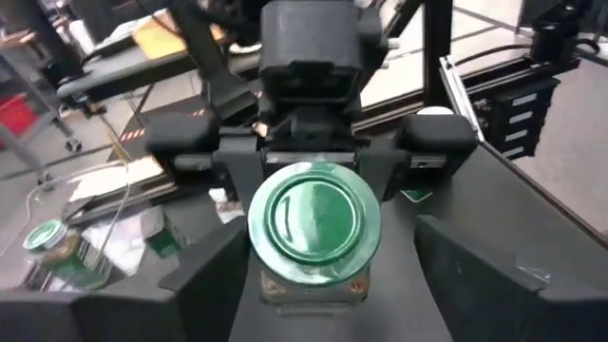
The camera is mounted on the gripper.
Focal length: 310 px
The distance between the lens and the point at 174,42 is 30.3 inches.
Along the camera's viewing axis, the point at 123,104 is 137.8 inches out.
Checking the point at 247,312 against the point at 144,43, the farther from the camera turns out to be the point at 144,43.
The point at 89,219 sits 21.8 inches from the camera.
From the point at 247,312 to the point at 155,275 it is 13.3 inches.
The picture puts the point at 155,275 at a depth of 2.5 inches.
